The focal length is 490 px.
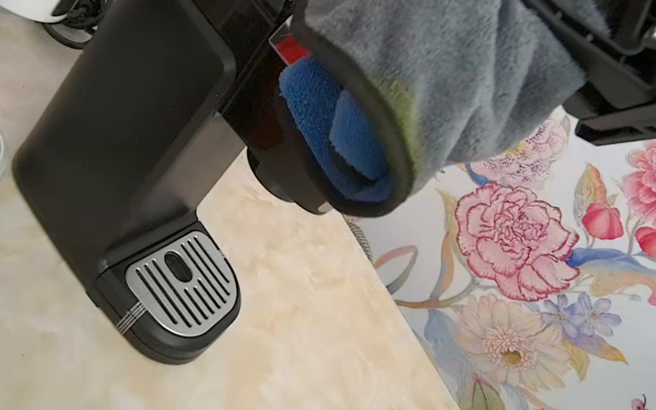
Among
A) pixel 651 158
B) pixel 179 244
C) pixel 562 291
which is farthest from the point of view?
pixel 562 291

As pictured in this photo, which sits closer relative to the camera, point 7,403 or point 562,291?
point 7,403

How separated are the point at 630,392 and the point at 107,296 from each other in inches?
23.17

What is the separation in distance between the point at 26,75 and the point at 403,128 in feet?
1.221

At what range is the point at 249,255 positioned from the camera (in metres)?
0.499

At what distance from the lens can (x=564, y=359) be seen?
64.8 cm

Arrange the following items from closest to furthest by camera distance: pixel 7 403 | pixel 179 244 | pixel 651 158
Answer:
pixel 7 403, pixel 179 244, pixel 651 158

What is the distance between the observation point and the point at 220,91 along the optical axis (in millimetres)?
275

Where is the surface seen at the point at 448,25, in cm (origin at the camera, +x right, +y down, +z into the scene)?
(4.8, -6.8, 20.1)

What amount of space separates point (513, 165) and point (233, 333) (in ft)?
1.444

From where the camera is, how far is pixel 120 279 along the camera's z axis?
33.3cm

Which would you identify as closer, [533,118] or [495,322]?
[533,118]

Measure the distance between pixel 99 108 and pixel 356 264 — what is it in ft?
1.372

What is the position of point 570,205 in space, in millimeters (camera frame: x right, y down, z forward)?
(298, -2, 643)

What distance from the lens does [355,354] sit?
0.534 m

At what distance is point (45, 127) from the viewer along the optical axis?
0.325m

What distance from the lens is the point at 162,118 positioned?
0.948 feet

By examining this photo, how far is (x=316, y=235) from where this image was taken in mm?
622

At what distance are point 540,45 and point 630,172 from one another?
47.3 cm

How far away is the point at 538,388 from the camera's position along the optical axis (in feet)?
2.173

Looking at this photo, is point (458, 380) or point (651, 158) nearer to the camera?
point (651, 158)

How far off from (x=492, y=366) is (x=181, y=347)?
0.482 m

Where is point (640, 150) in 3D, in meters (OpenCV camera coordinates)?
(0.360, -0.061, 0.605)
